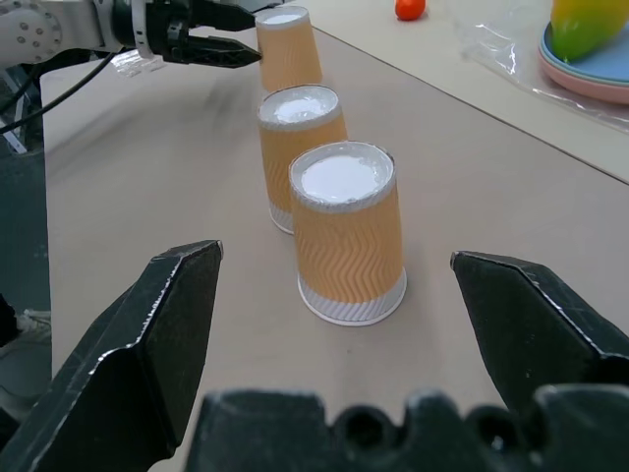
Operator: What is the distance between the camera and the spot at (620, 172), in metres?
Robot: 0.303 metres.
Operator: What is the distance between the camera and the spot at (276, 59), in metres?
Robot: 0.378 metres.
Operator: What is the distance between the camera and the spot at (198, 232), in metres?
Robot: 0.318 metres.
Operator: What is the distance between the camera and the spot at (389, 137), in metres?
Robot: 0.384 metres.
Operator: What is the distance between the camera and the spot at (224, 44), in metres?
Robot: 0.373 metres.
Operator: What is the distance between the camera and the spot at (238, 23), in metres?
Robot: 0.393 metres.
